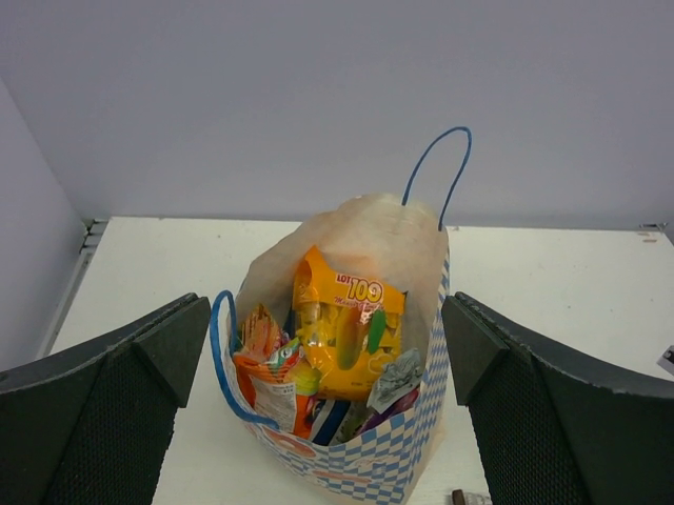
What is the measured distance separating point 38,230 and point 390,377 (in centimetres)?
58.1

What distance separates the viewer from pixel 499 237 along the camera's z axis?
79.0 cm

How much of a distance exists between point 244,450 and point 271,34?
1.736 ft

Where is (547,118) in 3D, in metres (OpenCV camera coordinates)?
(0.317, -0.214, 0.635)

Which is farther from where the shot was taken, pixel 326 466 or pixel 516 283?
pixel 516 283

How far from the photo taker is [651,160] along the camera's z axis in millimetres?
713

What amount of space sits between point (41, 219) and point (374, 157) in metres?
0.536

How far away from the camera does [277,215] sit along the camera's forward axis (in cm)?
76.4

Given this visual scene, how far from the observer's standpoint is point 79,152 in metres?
0.636

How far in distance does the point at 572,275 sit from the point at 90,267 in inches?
33.10

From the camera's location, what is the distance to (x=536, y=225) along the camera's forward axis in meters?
0.825

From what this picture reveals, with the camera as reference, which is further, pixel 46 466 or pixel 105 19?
pixel 105 19

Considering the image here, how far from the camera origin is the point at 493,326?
0.337ft

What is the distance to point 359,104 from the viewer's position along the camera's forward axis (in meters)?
0.599

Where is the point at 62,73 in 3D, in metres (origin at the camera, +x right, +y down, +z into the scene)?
(-0.375, -0.244, 0.541)

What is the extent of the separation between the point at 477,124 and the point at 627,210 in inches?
16.18

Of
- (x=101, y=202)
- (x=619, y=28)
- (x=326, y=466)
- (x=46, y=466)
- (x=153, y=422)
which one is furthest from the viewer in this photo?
(x=101, y=202)

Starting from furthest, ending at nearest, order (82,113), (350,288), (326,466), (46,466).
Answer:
(82,113) → (350,288) → (326,466) → (46,466)

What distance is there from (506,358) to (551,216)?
2.660ft

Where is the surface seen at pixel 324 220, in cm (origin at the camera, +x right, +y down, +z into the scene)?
(-2.3, -4.2, 49.4)

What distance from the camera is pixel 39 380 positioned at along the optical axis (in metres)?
0.082

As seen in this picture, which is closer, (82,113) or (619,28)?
(619,28)

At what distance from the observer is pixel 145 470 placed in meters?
0.113
